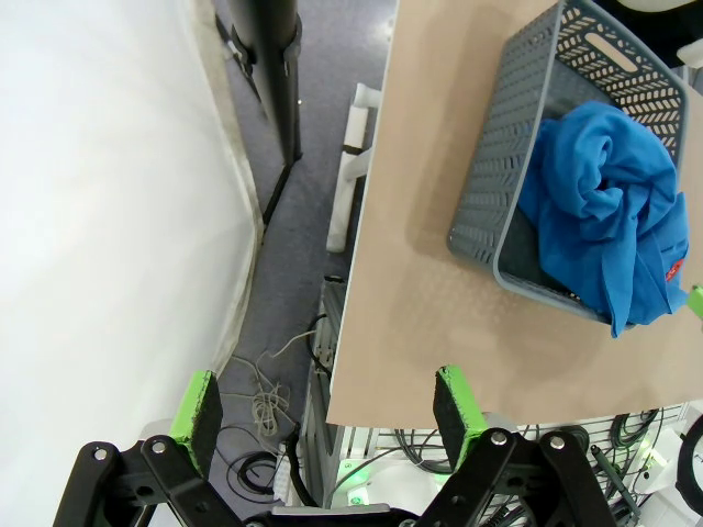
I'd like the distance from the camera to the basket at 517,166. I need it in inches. 12.0 in.
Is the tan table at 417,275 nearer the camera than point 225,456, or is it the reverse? The tan table at 417,275.
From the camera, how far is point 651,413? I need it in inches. 30.4 in.
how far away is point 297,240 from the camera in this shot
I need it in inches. 51.1 in.
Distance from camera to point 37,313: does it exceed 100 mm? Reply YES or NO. YES.
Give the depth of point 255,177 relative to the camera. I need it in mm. 1237 mm.
